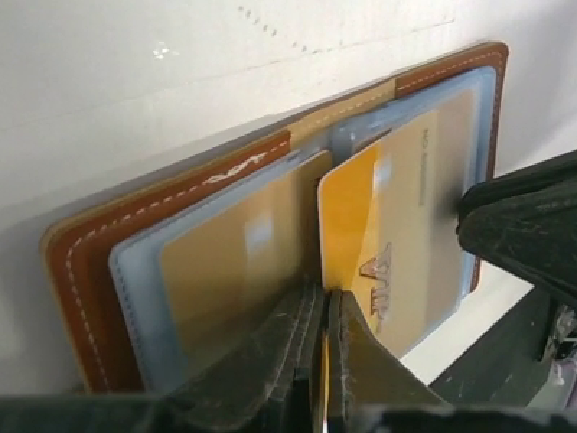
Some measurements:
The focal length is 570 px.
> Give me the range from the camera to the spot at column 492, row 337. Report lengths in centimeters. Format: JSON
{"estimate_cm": 30.1}
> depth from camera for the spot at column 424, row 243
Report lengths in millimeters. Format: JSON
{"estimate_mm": 180}
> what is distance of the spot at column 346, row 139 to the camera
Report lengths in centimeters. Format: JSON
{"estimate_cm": 14.0}
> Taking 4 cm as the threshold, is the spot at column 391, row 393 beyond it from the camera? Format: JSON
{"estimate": true}
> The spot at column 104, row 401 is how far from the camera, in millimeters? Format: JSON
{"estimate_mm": 35}
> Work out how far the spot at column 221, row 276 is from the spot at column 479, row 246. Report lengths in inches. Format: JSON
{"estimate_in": 3.4}
